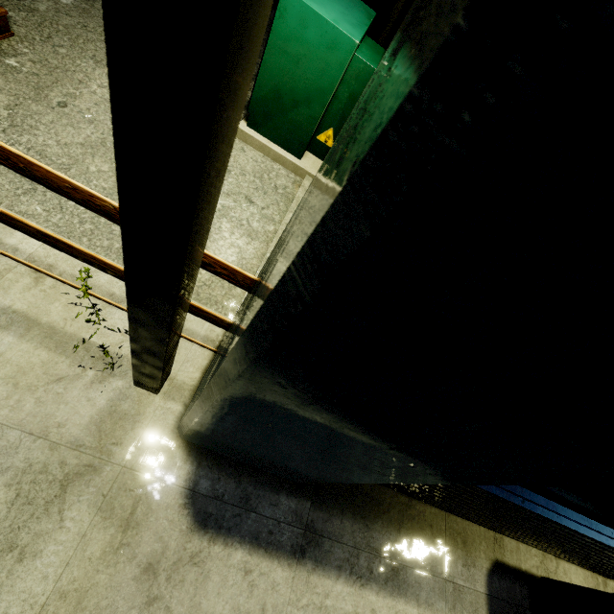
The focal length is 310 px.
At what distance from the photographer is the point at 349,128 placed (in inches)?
30.9

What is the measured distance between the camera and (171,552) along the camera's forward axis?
5.99 ft

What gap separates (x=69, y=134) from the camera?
116 inches

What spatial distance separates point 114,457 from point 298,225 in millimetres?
1999

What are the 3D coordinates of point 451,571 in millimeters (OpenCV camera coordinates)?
(1177, 2154, 2502)

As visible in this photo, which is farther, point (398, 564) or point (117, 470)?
point (398, 564)

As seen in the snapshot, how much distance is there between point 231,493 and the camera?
2.09 metres

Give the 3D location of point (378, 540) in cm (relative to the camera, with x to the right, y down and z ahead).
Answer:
(55, 180, 236)

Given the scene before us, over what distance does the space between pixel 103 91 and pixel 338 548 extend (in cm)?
494

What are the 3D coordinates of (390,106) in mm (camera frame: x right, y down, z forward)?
(92, -220, 337)

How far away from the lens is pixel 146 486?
6.27 feet

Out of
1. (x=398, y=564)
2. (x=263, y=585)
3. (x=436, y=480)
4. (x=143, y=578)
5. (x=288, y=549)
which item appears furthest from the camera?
(x=398, y=564)

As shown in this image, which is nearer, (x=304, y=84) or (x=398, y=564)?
(x=398, y=564)

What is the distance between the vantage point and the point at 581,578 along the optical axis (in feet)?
9.95

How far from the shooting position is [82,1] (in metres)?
3.90

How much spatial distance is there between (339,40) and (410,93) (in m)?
3.68

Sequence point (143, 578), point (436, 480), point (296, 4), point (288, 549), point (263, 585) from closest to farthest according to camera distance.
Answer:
point (436, 480)
point (143, 578)
point (263, 585)
point (288, 549)
point (296, 4)

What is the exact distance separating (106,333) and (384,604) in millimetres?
2767

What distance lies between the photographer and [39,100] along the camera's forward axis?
9.80 feet

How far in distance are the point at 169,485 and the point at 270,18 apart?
7968 mm

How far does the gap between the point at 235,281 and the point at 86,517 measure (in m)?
1.59

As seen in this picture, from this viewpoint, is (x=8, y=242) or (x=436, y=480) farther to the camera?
(x=8, y=242)

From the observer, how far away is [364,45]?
352 centimetres
